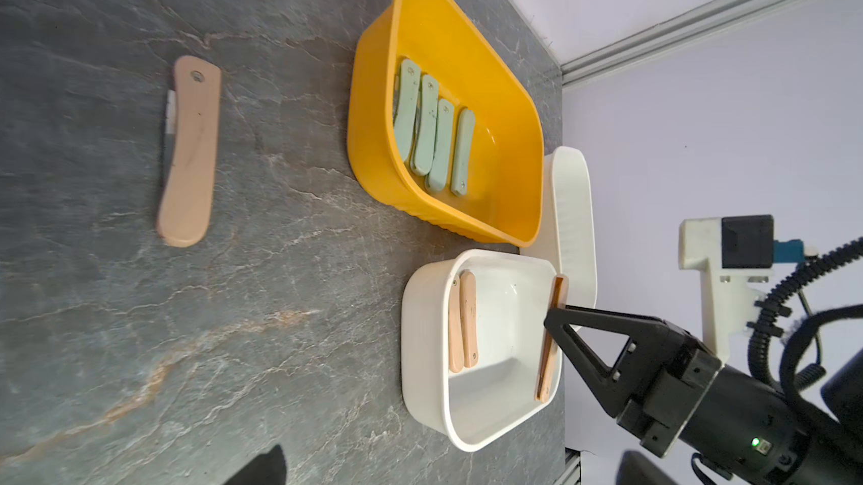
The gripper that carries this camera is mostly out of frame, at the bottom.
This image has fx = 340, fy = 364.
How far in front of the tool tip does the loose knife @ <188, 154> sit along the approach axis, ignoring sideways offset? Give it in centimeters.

13.3 cm in the pointing direction.

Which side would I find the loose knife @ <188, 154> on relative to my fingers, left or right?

Left, that's it.

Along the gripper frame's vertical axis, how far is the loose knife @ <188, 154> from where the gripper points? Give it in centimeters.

You'd move 6.1 cm up.

